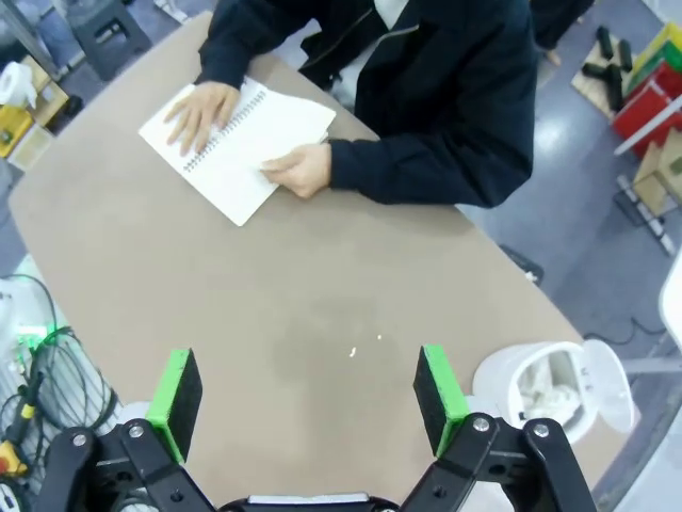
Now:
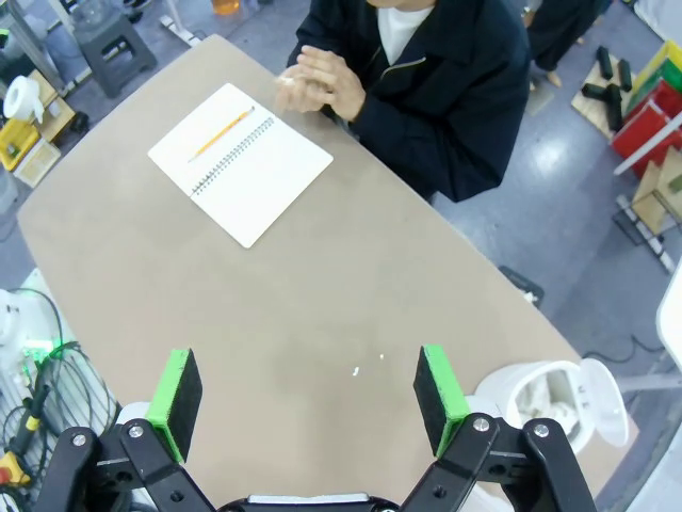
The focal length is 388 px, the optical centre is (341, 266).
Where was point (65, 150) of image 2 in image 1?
[58, 133]
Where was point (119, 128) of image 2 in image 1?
[110, 108]
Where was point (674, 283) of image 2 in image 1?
[675, 266]
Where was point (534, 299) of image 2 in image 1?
[534, 279]
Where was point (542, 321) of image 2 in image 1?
[544, 301]
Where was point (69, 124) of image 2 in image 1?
[63, 108]
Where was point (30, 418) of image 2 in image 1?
[25, 406]
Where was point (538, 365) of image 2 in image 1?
[540, 346]
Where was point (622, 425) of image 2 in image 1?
[627, 409]
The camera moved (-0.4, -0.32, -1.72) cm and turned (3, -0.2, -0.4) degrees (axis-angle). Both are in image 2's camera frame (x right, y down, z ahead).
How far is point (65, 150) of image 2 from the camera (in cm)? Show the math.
Match in image 1: (58, 133)
Lens distortion: too large to triangulate
Depth by eye: about 161.3 cm
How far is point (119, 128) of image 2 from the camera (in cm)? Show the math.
Match in image 1: (110, 108)
Lens distortion: too large to triangulate
Depth by eye: about 66.0 cm
